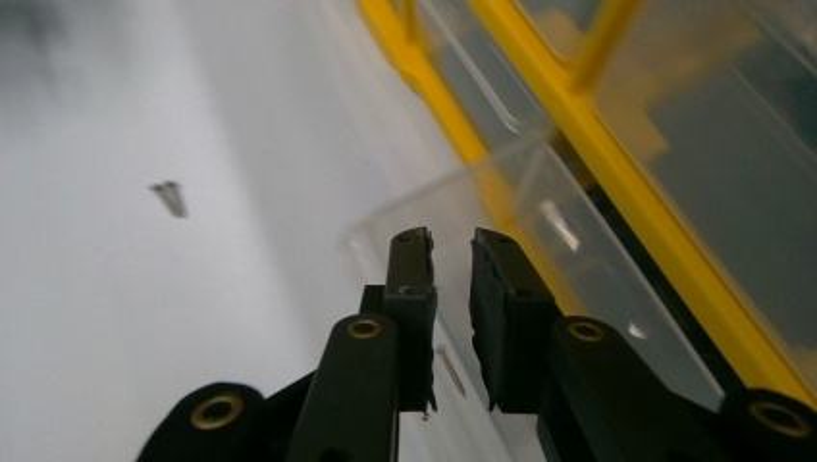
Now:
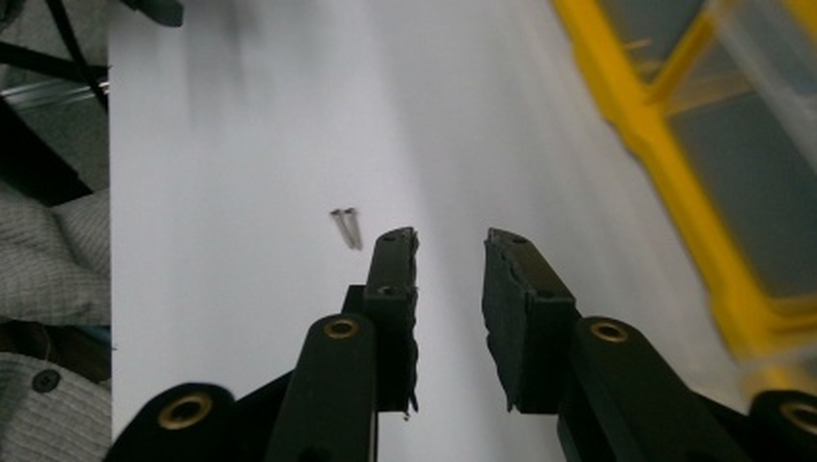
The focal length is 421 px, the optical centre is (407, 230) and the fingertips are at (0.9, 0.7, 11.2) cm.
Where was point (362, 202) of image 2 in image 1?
[182, 175]
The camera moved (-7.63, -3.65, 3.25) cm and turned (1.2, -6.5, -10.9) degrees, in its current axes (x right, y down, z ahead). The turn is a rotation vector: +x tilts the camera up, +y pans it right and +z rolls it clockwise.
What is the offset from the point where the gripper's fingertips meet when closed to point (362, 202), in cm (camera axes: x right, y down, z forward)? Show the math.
Match in image 1: (182, 175)
Lens distortion: small
With the camera's turn undone = (182, 175) rotated by (-1.2, 6.5, 10.9) degrees = (253, 151)
Shift in x = 253 - 362 = -109 px
Pixels from centre = 253 - 407 = -154 px
Depth = (focal length * move right - pixels from centre * move ahead) / shift = (421 * (-7.63) - (-154) * 3.25) / (-109) = (-3212.23 - (-500.5)) / (-109) = -2711.73 / (-109) = 24.9 cm
Right of the camera = (x - centre x) * depth / focal length = (362 - 407) * 24.9 / 421 = -2.7 cm
Down from the camera = (y - centre y) * depth / focal length = (202 - 230) * 24.9 / 421 = -1.7 cm
From the fingertips = (right, down, depth) - fingertips = (-2.7, -1.7, 24.9) - (0.9, 0.7, 11.2) = (-3.6, -2.4, 13.7) cm
If I closed now, would that point be between the fingertips? no
